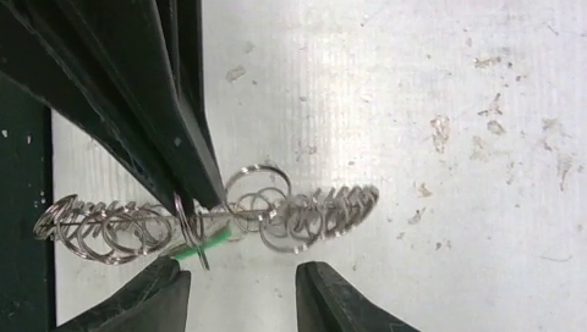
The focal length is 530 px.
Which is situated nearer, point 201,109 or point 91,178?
point 201,109

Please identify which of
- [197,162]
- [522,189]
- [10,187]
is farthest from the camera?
[522,189]

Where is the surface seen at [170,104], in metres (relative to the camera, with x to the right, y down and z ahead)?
(-0.030, -0.015, 0.128)

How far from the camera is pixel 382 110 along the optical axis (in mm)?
316

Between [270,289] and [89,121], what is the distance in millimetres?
199

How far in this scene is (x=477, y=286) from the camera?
1.023ft

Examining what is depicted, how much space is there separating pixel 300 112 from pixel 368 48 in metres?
0.06

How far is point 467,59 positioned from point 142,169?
0.786 feet

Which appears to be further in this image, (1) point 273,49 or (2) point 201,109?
(1) point 273,49

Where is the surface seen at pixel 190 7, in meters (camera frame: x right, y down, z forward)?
(-0.032, -0.048, 0.162)

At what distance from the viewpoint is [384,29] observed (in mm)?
320

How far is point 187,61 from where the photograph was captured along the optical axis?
160mm

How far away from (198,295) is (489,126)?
7.69 inches

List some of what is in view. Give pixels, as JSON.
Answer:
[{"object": "wreath-like keyring", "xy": [317, 210]}, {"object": "keys", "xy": [208, 241]}]

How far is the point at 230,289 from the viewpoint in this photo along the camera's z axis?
30.1 centimetres

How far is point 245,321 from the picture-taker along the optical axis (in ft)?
0.98

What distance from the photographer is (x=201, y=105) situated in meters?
0.16

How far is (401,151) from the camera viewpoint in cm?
31.5
